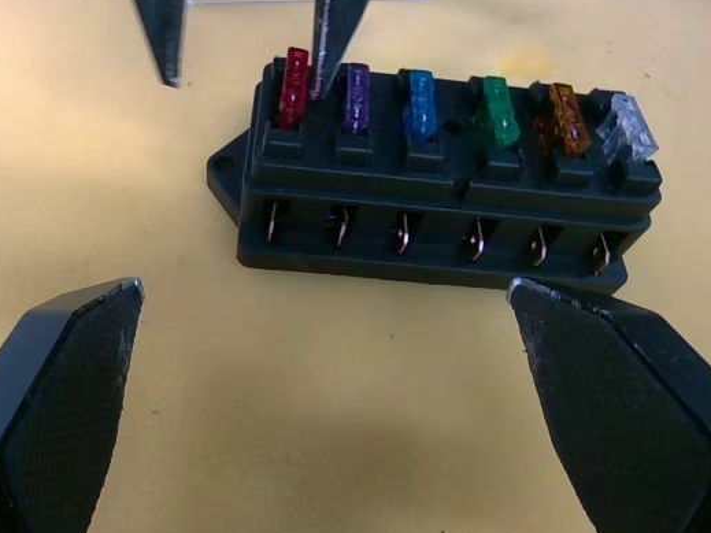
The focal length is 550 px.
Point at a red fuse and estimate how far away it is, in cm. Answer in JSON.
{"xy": [292, 103], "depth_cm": 13.2}
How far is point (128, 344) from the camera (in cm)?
9.4
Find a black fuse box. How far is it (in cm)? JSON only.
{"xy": [444, 210], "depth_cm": 13.4}
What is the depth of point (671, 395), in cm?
6.3
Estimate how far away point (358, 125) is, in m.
0.129
